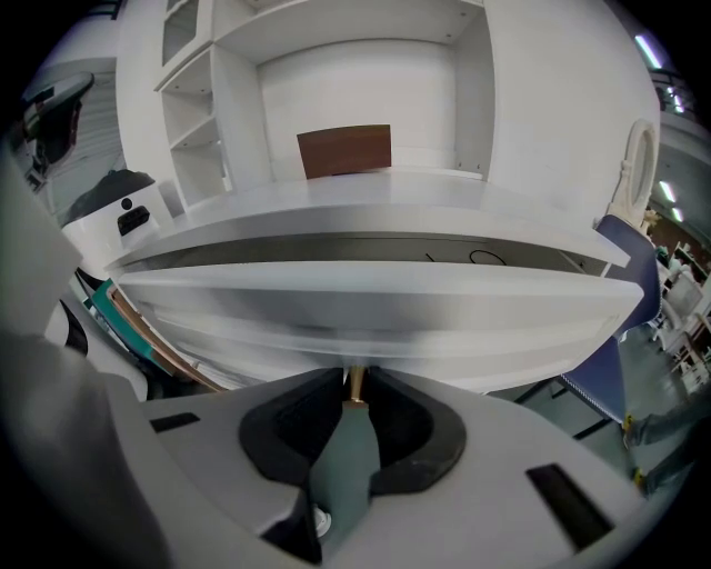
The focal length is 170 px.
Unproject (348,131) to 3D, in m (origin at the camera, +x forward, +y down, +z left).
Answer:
(0.268, -0.310, 0.018)

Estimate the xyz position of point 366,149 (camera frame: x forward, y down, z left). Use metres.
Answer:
(0.300, -0.289, -0.019)

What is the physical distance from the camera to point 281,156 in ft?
1.675

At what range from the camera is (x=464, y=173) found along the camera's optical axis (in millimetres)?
337

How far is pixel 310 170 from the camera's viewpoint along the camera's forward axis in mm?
310

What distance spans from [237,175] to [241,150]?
86 mm

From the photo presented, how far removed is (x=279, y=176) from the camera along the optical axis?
558 mm

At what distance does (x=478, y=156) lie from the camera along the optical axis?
1.079ft

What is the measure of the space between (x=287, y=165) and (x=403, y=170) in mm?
452

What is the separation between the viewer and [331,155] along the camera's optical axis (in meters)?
0.296

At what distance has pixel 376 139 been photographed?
0.288 m

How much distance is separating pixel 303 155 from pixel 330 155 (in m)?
0.055

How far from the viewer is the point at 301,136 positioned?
25.9 centimetres
